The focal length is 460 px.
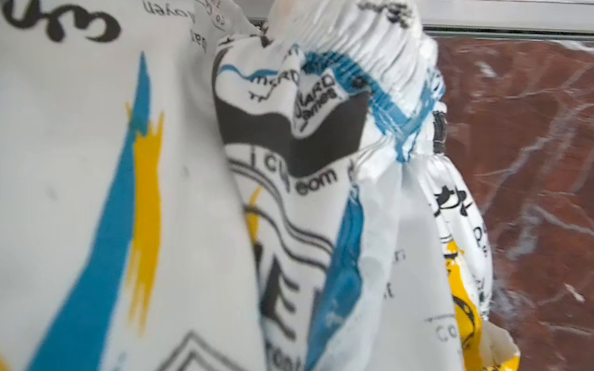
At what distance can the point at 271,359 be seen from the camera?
0.081m

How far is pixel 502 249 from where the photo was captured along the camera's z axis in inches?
12.24

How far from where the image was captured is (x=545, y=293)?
12.26 inches

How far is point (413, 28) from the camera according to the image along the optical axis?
0.123 metres

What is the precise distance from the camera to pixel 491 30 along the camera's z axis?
0.327 metres

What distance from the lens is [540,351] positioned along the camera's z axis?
30.9 cm

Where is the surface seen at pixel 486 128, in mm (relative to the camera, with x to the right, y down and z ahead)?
(126, -38, 315)

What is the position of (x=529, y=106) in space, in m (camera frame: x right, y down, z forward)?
(0.157, -0.052, 0.318)

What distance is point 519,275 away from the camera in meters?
0.311

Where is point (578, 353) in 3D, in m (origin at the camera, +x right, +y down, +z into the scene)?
(0.170, 0.092, 0.311)

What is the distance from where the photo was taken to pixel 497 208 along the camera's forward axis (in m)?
0.312

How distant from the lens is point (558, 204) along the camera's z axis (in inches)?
12.43
